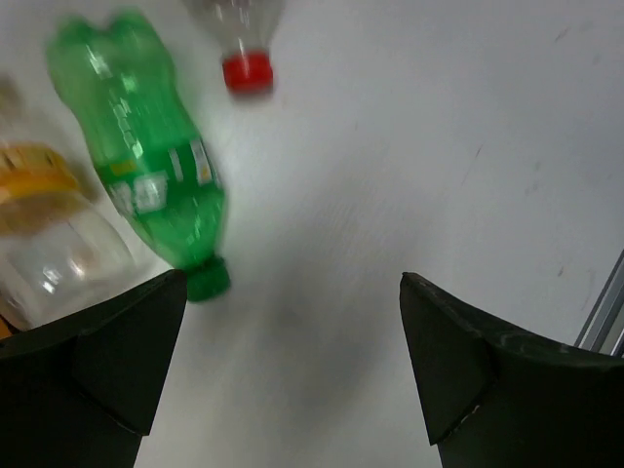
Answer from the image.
Operator: How far is the fingertip position from the green bottle? Tell me briefly.
Robot: About 101 millimetres.
Operator: How far are you from the metal rail? Measure from the fingertips. Tell me briefly.
Robot: approx 307 millimetres
